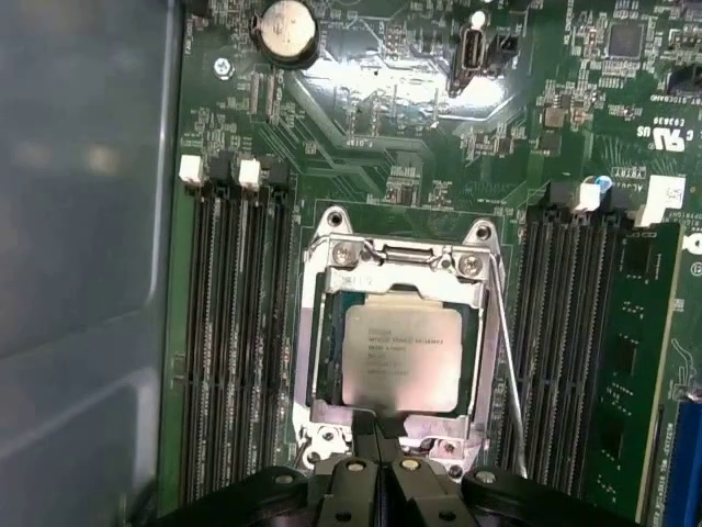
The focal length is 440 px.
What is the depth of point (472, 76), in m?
0.159
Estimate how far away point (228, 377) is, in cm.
17.0
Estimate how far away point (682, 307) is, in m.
0.165
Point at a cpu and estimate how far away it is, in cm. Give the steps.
Location: (397, 354)
Edges: (343, 350), (461, 355)
Apparent size = √((461 - 343)² + (355 - 350)²) = 118 px
Real size ≈ 4.4 cm
Distance = focal length × real size / apparent size = 440 × 4.4 / 118 = 16.4 cm
